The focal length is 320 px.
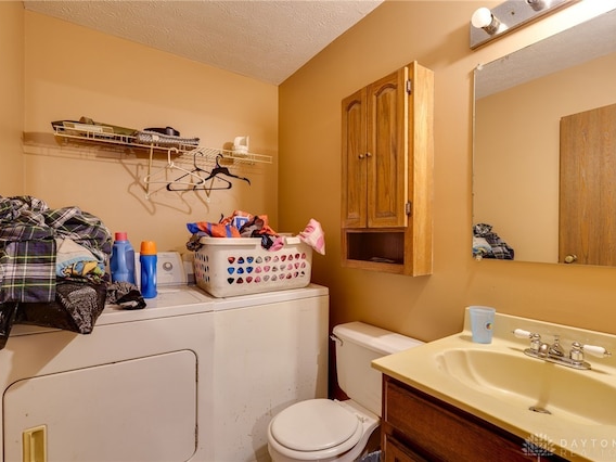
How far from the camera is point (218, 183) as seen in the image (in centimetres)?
224

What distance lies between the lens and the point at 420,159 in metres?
1.36

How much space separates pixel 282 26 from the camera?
184 centimetres

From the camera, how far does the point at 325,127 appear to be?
205 centimetres

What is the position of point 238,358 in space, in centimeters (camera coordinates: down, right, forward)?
(62, -35, 154)

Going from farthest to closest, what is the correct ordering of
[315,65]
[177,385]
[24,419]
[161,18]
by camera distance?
[315,65], [161,18], [177,385], [24,419]

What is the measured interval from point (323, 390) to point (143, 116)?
2011 mm

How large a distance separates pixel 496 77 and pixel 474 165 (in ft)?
1.09

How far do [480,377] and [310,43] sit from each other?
2.00 m

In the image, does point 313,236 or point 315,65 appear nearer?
point 313,236

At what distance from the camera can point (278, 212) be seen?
2.53 metres

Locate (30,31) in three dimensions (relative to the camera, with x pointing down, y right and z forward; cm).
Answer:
(-107, -149, 165)

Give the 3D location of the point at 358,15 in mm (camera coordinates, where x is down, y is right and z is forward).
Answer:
(-1203, 278, 1782)

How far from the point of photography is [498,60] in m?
1.23

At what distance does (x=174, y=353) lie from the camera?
4.47ft

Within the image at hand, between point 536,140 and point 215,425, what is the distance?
1.78 meters

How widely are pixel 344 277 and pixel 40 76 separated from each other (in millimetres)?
2038

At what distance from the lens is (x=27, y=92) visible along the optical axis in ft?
5.38

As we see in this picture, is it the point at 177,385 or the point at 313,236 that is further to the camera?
the point at 313,236

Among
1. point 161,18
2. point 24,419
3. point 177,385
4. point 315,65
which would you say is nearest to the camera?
point 24,419

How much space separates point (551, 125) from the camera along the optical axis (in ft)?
3.64

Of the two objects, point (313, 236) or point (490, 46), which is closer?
point (490, 46)

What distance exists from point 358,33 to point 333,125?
52cm
